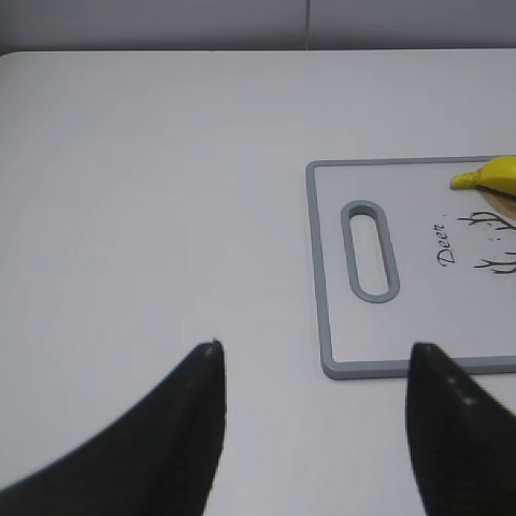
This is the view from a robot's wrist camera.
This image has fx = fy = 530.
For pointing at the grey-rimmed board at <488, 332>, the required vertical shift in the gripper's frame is down.
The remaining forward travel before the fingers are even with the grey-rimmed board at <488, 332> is 9.8 inches.
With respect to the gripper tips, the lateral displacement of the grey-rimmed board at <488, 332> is 5.3 inches right.
